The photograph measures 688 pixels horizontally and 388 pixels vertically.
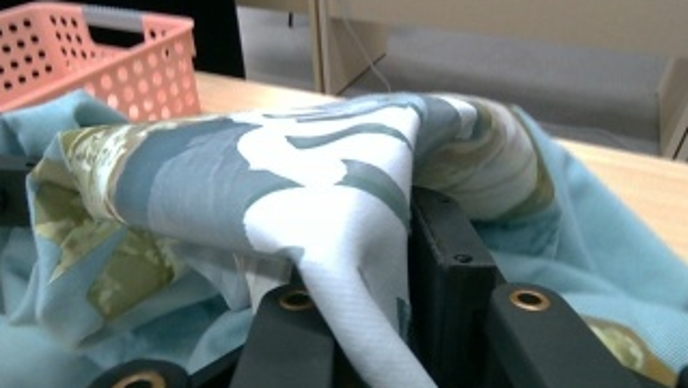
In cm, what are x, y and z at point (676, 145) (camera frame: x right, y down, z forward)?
(101.2, -14.8, 142.3)

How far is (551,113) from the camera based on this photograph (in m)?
1.765

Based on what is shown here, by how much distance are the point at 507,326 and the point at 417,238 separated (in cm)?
2.5

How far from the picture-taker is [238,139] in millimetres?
90

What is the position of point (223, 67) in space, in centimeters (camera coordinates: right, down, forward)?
(-38.8, -40.6, 150.3)

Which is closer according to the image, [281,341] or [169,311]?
[281,341]

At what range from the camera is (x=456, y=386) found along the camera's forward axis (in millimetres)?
80

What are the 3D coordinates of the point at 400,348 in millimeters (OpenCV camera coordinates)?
(8, 21, 65)

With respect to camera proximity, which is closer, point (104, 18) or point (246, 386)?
point (246, 386)

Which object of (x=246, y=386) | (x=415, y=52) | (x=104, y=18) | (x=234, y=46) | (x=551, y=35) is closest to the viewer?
(x=246, y=386)

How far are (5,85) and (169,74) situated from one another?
0.678 ft

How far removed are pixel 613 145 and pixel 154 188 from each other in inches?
69.15

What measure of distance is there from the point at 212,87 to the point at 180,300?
0.387m

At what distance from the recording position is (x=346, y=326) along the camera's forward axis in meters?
0.064

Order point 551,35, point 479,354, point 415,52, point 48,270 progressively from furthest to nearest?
point 415,52, point 551,35, point 48,270, point 479,354

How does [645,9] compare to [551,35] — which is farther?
[551,35]

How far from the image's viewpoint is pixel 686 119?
1.370m

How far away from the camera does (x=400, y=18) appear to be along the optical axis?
61.08 inches

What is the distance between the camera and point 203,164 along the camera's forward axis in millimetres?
85

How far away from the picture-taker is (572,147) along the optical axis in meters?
0.375

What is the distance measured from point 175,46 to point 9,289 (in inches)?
10.70

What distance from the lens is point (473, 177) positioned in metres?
0.115

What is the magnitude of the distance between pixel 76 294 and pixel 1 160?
0.148 feet
